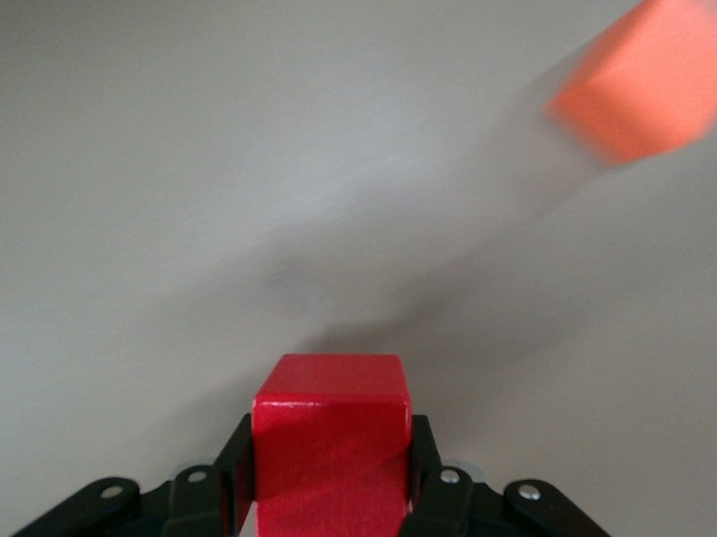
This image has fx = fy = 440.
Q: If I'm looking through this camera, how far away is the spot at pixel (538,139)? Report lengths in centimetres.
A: about 22.7 cm
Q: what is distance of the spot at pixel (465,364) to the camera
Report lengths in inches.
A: about 9.4 in
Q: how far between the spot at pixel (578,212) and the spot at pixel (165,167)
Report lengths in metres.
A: about 0.220 m
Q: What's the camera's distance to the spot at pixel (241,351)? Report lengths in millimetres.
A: about 235 mm
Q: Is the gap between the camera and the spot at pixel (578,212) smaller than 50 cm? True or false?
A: true
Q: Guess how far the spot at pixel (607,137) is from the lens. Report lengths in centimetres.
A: about 20.5 cm
